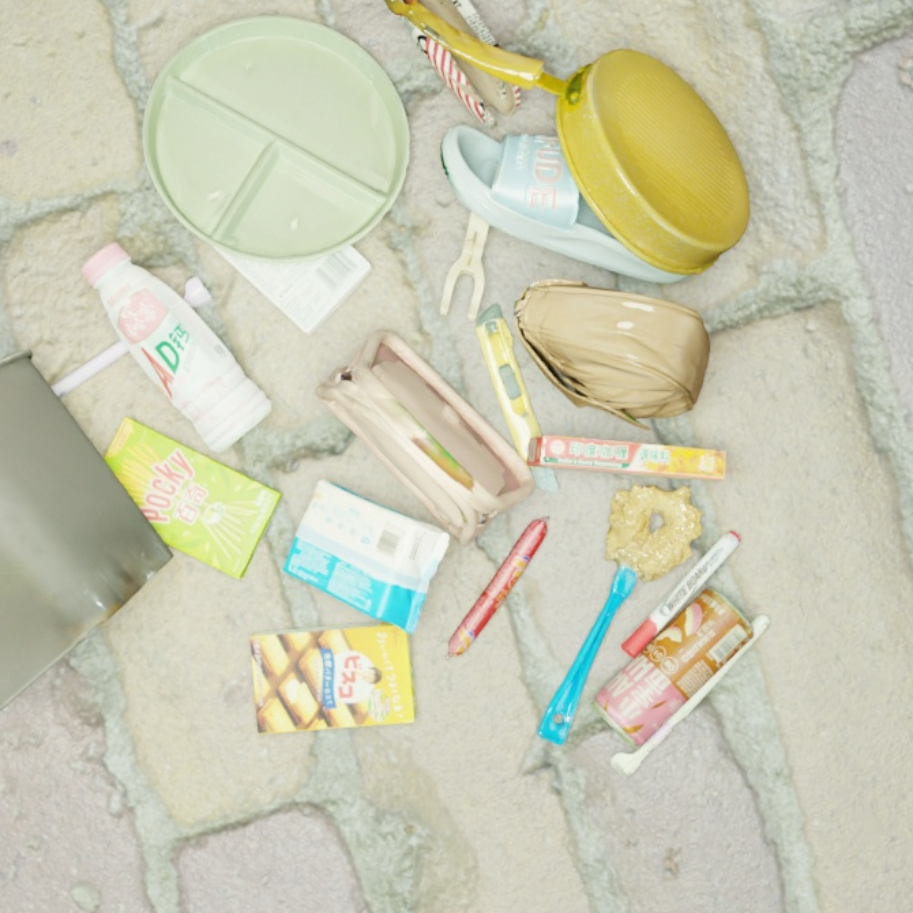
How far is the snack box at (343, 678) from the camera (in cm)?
109.9
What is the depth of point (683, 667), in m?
1.049
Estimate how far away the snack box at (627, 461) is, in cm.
106.9
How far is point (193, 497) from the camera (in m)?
1.095
